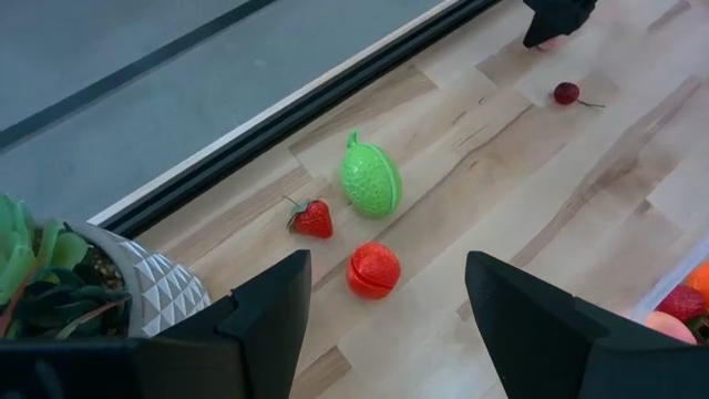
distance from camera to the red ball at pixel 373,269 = 11.0 in.
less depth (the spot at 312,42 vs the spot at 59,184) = The spot at 59,184.
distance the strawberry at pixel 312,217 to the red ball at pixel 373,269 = 2.7 in.
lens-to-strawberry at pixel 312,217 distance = 12.0 in.
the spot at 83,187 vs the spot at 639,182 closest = The spot at 639,182.
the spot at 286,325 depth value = 3.1 in.
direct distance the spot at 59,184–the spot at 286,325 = 60.8 in.
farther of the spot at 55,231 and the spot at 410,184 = The spot at 410,184.
